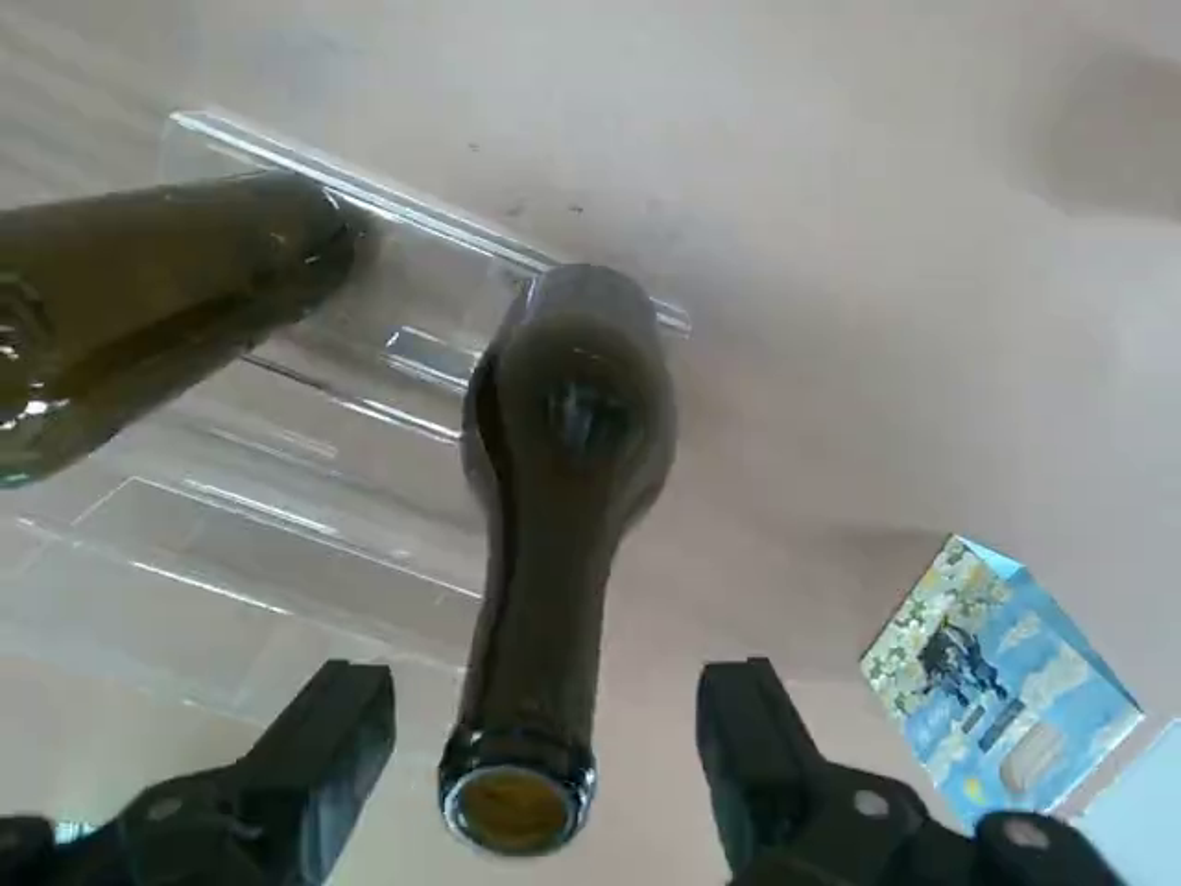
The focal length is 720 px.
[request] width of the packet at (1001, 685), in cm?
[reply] 15.4 cm
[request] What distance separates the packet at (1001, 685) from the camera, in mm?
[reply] 402 mm
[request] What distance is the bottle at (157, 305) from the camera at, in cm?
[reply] 22.3 cm
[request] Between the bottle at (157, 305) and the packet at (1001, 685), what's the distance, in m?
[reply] 0.447 m
